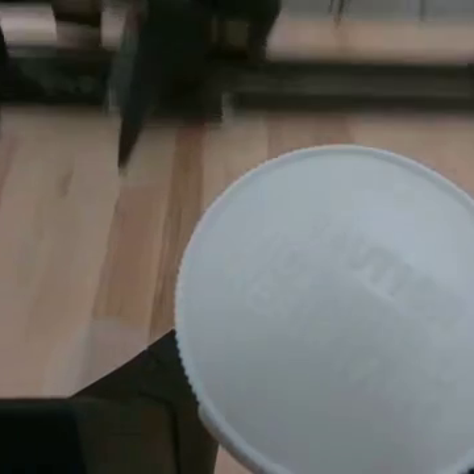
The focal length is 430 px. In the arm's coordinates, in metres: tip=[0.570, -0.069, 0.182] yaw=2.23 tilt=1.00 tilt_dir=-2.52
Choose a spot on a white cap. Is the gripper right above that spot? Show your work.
White cap: pixel (353, 310)
Going straight down, the gripper lands at: (309, 311)
Gap right in the picture ≈ -0.001 m
Gap up in the picture ≈ -0.023 m
Picture right, in the arm's axes = (cos(yaw), sin(yaw)) = (cos(2.23), sin(2.23)) = (-0.612, 0.790)
Picture up, in the arm's axes = (-sin(yaw), cos(yaw)) = (-0.790, -0.612)
Move = gap right * picture right + gap up * picture up = -0.001 * (-0.612, 0.790) + (-0.023) * (-0.790, -0.612) = (0.019, 0.013) m
New position = tip + move = (0.570, -0.069) + (0.019, 0.013) = (0.589, -0.056) m
Distance to move = sqrt(0.019^2 + 0.013^2) = 0.023 m
Lined up (within 0.02 m)? 0.023 >= 0.02, so no
